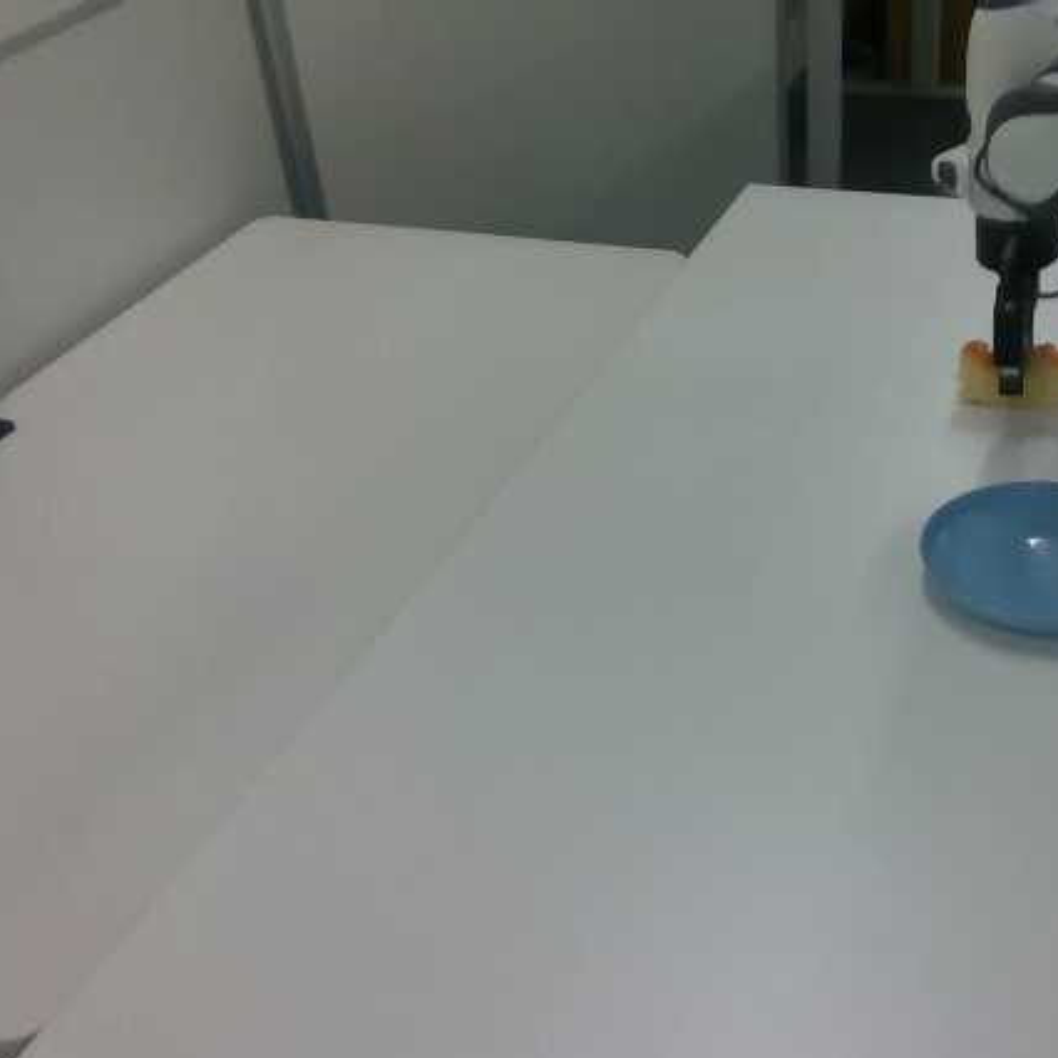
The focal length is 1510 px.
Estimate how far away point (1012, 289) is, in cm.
134.5
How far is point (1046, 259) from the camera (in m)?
1.33
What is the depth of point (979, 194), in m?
1.30
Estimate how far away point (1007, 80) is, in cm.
122.2
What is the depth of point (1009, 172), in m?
1.16
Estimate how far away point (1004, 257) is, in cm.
132.9
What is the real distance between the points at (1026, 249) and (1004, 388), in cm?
13.4
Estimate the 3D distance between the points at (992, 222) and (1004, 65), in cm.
15.1
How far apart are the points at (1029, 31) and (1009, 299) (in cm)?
23.5
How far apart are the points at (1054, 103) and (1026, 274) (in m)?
0.23
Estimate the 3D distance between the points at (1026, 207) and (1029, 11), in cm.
16.1
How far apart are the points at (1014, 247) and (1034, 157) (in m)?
0.19
